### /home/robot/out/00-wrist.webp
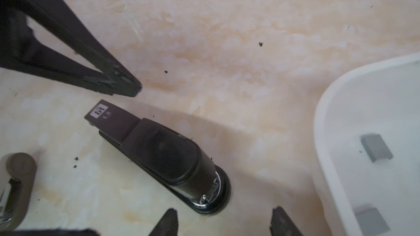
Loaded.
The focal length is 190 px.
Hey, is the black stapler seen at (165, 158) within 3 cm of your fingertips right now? no
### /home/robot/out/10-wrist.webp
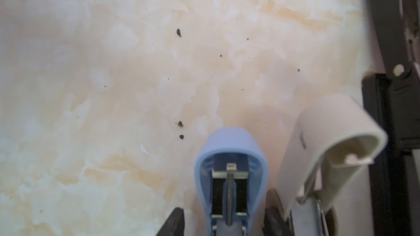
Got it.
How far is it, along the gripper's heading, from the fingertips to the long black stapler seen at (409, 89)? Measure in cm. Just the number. 3.5
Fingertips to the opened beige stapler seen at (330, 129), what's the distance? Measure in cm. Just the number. 6.8
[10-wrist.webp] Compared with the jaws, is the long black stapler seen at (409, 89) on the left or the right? right
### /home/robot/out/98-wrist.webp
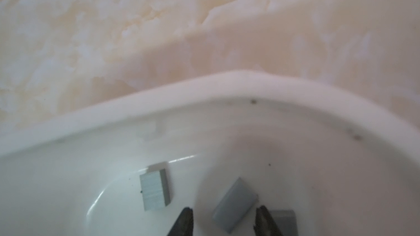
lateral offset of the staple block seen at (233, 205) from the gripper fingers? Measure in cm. right by 0.7
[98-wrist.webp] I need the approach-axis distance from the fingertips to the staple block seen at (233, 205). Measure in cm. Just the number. 0.5
